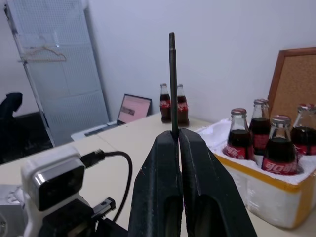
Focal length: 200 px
Q: What's the z-distance of the surface at (192, 170) from the camera?
A) 45 millimeters B) 67 millimeters
A: B
Q: What's the z-distance of the surface at (81, 207) from the camera?
A) 107 millimeters B) 320 millimeters C) 185 millimeters
A: C
Q: What's the z-distance of the cola bottles at (278, 153) from the camera?
A) 149 millimeters B) 311 millimeters
A: B
Q: What's the z-distance of the surface at (277, 137) from the camera?
A) 218 millimeters B) 312 millimeters C) 153 millimeters
A: B
Q: What's the z-distance of the surface at (45, 221) from the camera?
A) 92 millimeters B) 27 millimeters C) 50 millimeters D) 169 millimeters
A: D
